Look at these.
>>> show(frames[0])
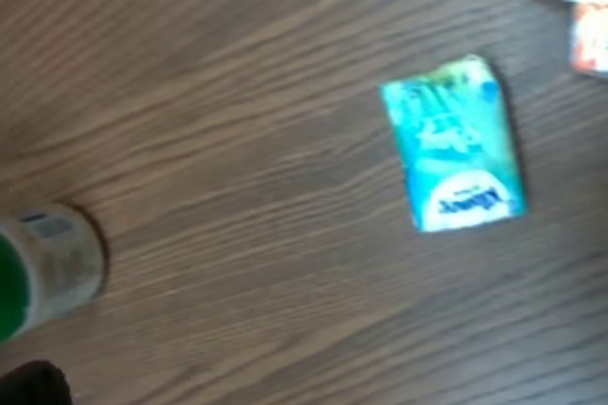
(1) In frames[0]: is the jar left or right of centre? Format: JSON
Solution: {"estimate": "left"}
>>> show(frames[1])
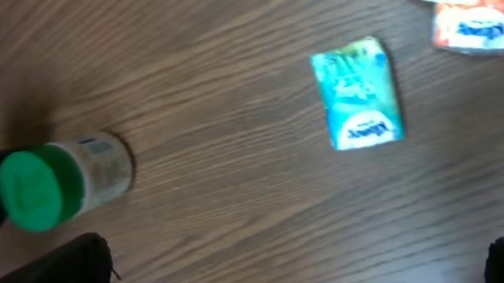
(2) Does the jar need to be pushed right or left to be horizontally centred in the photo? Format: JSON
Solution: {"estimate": "right"}
